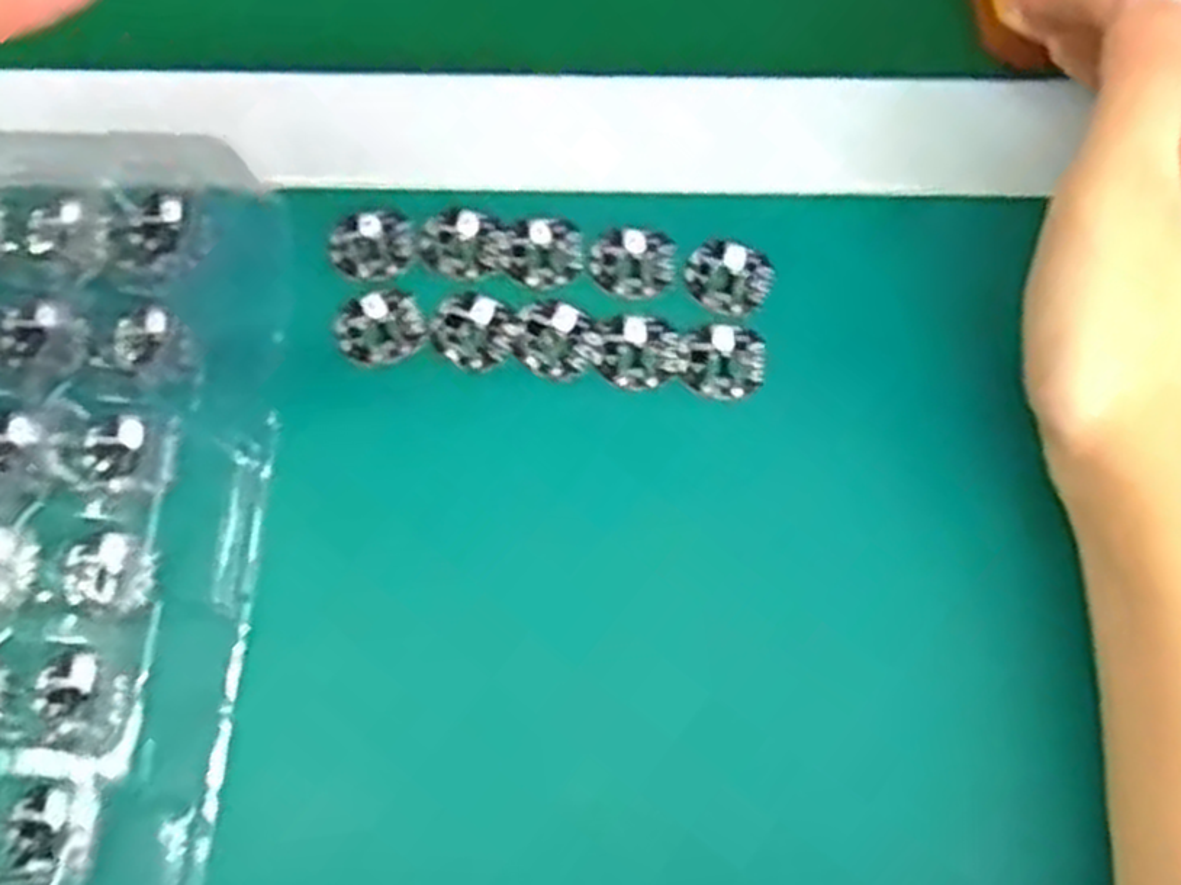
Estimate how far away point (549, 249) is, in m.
0.328
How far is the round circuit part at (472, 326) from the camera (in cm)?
32.2
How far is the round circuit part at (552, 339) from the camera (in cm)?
32.2
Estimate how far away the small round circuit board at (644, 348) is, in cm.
31.9
